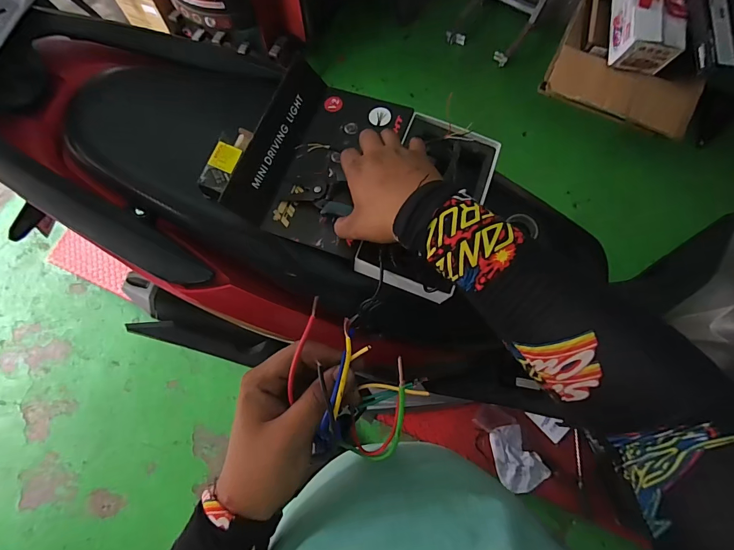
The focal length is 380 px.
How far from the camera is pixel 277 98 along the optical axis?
1.508ft

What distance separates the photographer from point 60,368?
4.584 feet

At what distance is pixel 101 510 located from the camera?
1241mm

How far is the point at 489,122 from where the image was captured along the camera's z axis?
1.803 meters

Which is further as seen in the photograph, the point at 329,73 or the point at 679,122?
the point at 329,73

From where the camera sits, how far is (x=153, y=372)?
1.363 m

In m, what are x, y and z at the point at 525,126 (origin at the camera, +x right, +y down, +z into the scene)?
(0.724, -0.680, 1.743)

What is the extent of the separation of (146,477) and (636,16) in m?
2.376

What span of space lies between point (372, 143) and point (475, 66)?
68.37 inches

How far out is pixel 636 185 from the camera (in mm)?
1521

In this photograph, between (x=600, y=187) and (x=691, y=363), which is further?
(x=600, y=187)

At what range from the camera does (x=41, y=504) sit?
128.4 centimetres

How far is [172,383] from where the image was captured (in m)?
1.368

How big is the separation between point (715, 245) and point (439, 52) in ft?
5.049

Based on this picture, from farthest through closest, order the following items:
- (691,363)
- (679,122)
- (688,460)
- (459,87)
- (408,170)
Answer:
(459,87) → (679,122) → (691,363) → (408,170) → (688,460)

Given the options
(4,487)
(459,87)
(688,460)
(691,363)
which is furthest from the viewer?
(459,87)

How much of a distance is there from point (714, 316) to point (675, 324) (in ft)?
0.206

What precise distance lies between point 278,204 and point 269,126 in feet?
0.305

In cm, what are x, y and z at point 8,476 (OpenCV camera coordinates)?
(-122.8, 69.2, 130.6)

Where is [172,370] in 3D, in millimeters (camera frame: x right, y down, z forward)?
(-700, 343, 1373)

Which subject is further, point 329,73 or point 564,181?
point 329,73

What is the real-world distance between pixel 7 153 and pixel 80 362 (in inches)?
47.66

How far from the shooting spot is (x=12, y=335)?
146.6 centimetres
